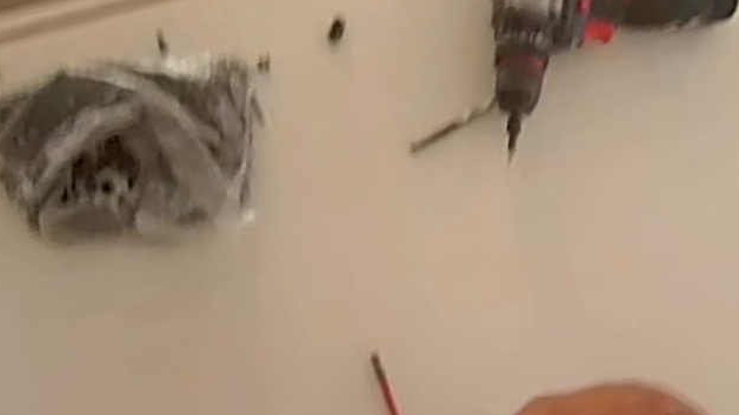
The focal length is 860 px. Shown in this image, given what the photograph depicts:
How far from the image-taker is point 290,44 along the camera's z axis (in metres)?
0.81

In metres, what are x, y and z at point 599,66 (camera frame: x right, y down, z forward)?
(0.203, -0.125, 0.787)

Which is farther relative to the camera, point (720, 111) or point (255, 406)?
point (720, 111)

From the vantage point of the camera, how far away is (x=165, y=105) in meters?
0.74

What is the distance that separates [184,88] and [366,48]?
17.7 cm

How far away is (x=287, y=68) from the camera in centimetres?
80.5

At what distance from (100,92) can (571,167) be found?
1.414 feet

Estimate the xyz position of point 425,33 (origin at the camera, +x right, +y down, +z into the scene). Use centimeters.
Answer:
(5.1, -16.2, 81.7)

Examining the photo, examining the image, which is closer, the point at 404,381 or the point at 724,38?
the point at 404,381

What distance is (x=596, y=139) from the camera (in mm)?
779

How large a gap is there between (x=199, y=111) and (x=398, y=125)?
0.18 metres

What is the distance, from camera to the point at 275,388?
71.0cm

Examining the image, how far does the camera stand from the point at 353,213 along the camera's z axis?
2.503 ft

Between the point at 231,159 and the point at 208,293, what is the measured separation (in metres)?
0.12

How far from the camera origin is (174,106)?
740mm

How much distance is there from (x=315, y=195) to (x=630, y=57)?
0.31 m

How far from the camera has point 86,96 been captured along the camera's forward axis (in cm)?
78.6

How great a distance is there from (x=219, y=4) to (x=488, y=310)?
0.39 m

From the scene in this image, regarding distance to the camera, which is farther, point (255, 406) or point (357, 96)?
point (357, 96)

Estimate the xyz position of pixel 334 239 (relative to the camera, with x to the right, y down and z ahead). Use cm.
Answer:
(-3.1, 2.8, 75.2)

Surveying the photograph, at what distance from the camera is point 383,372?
72.6 cm
